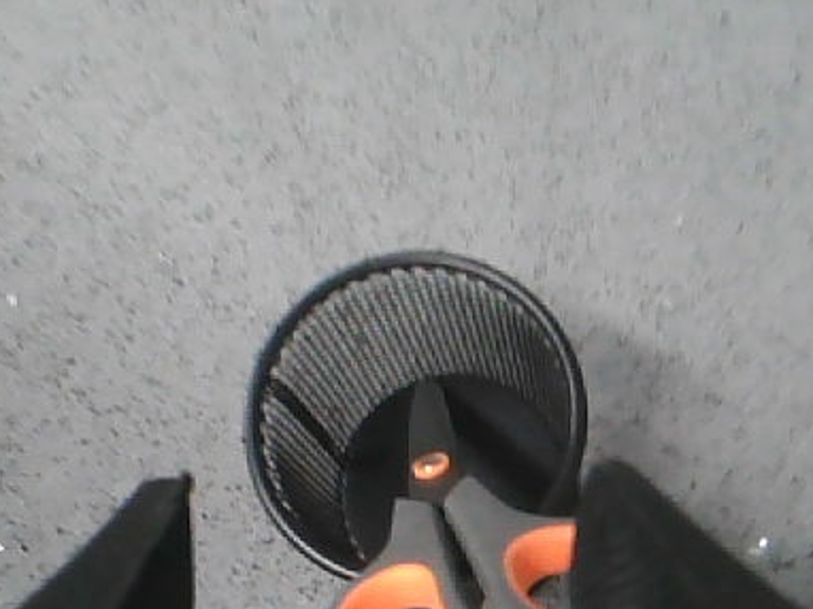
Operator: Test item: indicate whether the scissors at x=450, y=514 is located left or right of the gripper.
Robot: right
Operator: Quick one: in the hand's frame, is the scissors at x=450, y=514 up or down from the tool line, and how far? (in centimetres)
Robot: down by 6.6 cm
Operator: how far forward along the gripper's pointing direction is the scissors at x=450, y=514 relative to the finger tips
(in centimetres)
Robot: 10.3 cm
